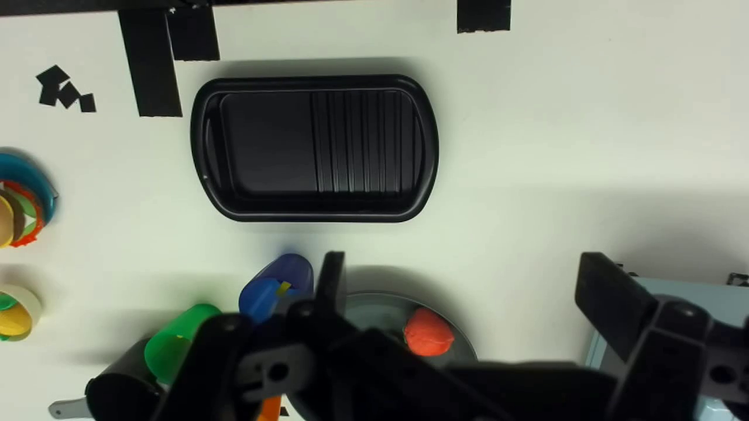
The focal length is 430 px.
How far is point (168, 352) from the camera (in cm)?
50.3
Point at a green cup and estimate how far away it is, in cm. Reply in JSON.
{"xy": [167, 347], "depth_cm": 50.3}
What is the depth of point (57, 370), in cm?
62.9
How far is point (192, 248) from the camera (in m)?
0.531
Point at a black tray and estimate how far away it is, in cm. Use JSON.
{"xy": [316, 145], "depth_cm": 46.7}
